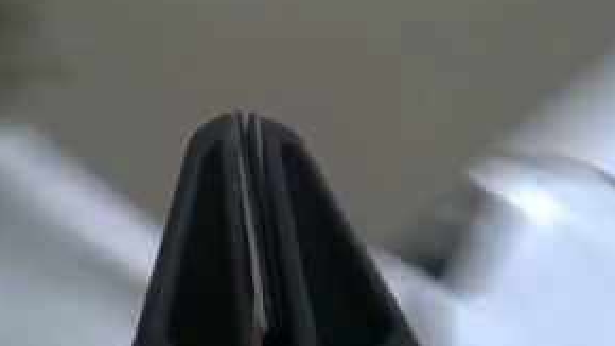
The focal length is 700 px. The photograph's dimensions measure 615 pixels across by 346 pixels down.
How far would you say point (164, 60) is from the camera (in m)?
0.493

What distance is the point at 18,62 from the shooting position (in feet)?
1.860

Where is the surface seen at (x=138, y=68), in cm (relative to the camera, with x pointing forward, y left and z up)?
(51.0, 12.8, 7.9)

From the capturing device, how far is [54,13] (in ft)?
1.681

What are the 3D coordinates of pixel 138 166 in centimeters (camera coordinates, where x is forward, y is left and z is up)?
(58.1, 14.6, 0.5)

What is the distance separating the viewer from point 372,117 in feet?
1.454

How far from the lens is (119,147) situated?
0.579m

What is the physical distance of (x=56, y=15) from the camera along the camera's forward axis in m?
0.513

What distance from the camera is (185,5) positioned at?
0.454 m

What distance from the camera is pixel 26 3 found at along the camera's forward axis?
0.519m

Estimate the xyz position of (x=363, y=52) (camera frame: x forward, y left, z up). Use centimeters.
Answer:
(41.7, -3.1, 7.1)

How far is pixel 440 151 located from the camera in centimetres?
44.1
